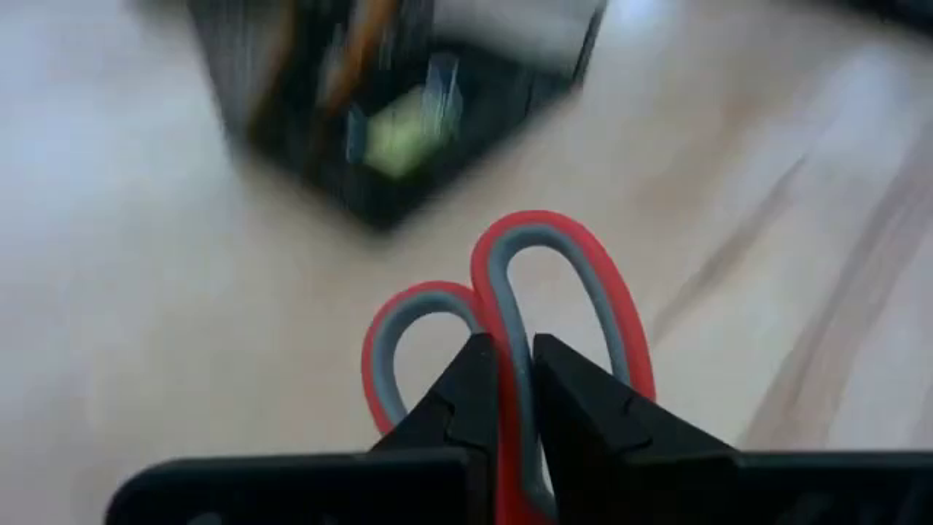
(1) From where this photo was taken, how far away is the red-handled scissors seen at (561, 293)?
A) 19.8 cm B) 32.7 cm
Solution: A) 19.8 cm
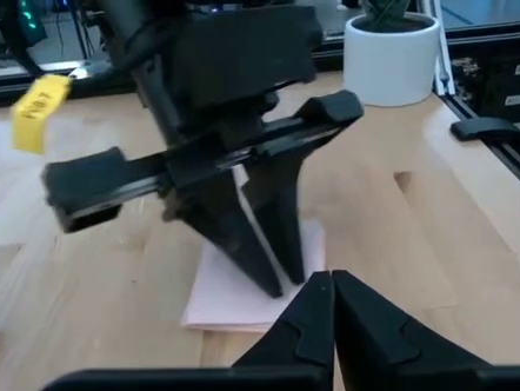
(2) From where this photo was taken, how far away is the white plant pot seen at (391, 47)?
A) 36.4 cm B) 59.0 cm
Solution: A) 36.4 cm
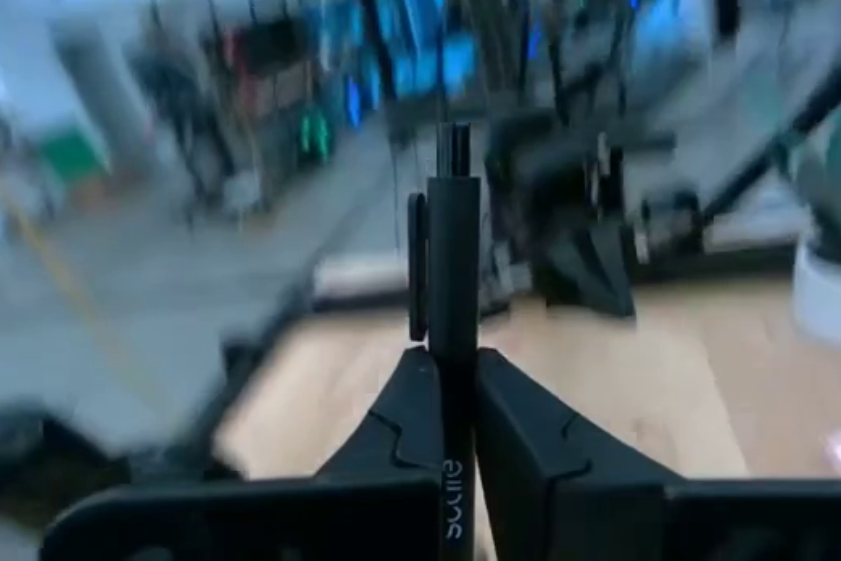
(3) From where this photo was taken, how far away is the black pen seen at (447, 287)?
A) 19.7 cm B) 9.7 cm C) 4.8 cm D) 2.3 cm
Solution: B) 9.7 cm
